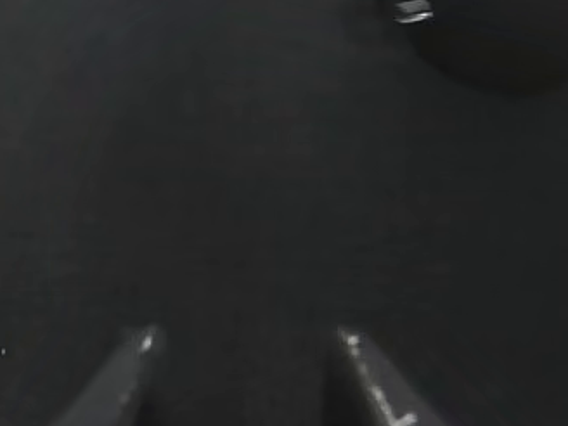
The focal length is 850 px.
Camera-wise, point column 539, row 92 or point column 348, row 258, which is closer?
The nearer one is point column 348, row 258.
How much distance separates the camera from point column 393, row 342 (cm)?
32.6 centimetres, roughly.
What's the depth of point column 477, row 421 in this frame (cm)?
Close to 30.9 centimetres.
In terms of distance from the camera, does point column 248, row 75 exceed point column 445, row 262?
yes
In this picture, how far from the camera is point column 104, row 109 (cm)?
38.9 centimetres.
